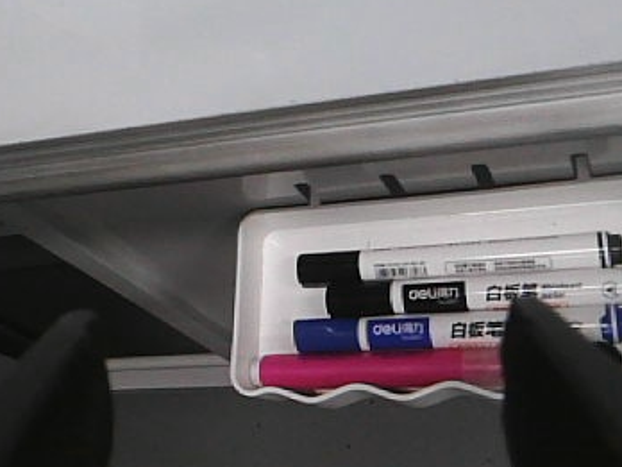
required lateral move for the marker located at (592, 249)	right
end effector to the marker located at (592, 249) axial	22.5 cm
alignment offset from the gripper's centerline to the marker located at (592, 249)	right: 12.4 cm, down: 10.4 cm
